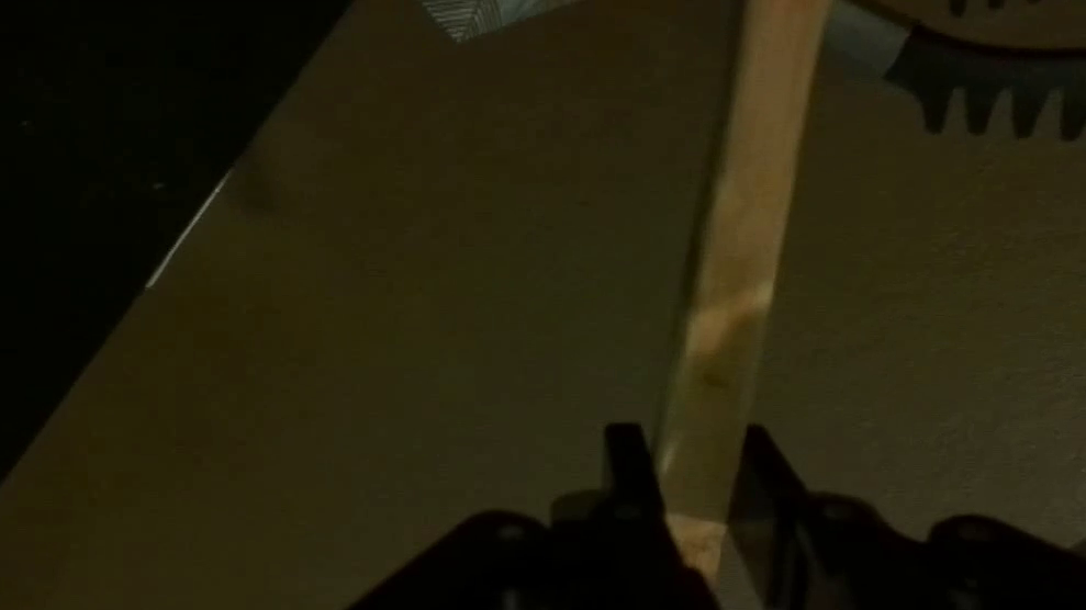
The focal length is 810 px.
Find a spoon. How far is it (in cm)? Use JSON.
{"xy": [740, 277], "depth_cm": 14.6}
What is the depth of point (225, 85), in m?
0.44
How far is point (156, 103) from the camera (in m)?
0.41
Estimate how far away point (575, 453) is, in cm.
48.5
